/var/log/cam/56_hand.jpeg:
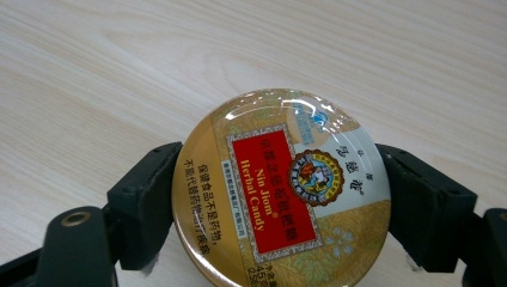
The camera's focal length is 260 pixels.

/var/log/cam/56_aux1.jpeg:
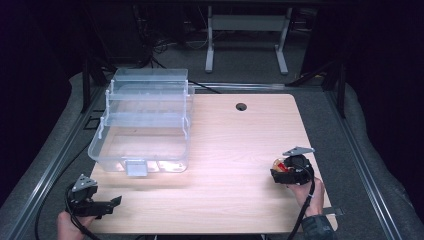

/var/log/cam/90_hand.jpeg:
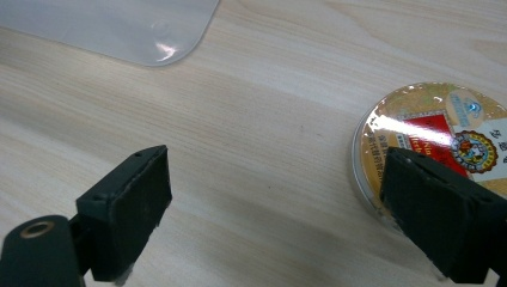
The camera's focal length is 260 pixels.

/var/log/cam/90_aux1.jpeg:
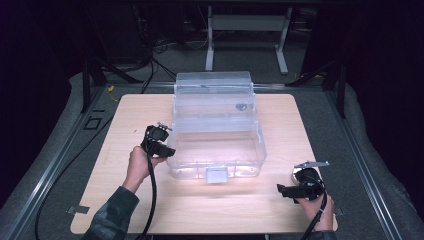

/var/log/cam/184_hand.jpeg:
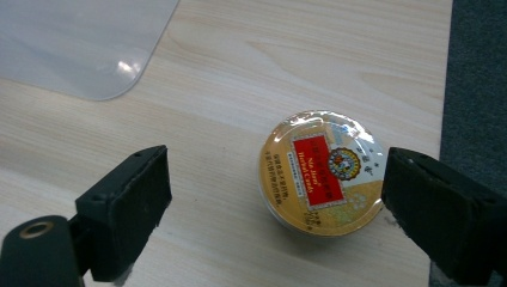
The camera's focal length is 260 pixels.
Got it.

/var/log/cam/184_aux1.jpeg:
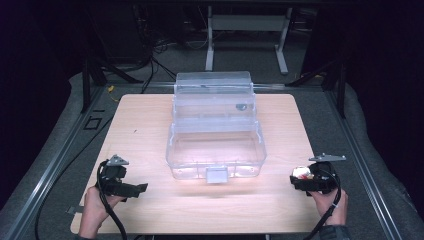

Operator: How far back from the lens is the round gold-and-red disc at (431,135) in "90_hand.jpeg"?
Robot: 111 millimetres.
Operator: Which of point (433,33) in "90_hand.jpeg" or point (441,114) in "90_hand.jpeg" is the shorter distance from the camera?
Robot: Point (441,114) in "90_hand.jpeg".
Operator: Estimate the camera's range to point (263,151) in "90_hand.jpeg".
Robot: 141 millimetres.
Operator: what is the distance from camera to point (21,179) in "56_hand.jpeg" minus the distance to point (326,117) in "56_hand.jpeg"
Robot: 66 millimetres.
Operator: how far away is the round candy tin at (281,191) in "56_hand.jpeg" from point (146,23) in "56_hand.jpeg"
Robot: 181 millimetres.
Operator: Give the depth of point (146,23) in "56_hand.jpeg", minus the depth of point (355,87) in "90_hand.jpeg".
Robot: 47 millimetres.
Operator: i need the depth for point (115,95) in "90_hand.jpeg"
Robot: 160 millimetres.
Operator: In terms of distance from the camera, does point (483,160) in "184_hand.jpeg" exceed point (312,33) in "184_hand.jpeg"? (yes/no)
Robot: Yes.
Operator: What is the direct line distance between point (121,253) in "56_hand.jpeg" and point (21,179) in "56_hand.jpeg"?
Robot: 130 millimetres.
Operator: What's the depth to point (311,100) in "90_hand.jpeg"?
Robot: 147 millimetres.
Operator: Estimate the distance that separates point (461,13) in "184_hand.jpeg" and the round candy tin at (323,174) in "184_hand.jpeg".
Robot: 1191 millimetres.
